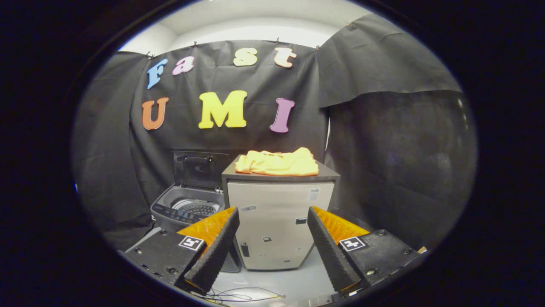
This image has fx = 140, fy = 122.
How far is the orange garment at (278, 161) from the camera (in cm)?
47.3
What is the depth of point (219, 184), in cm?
69.4
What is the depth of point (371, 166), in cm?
57.5
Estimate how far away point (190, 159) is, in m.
0.629
